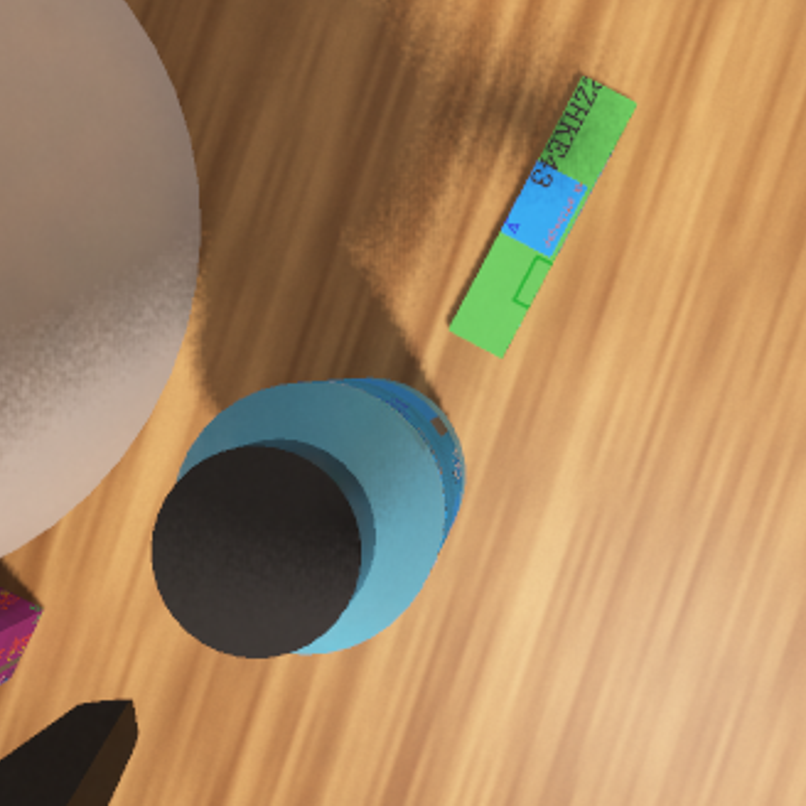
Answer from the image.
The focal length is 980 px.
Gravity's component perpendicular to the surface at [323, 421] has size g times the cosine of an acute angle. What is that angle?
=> 62°.
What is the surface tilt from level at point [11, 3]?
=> 90°.
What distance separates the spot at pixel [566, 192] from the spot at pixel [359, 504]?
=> 4 inches.
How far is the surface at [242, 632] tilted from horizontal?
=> 0°.
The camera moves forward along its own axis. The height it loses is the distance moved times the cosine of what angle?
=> 8°.
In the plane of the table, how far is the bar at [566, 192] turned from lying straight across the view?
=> 62°.
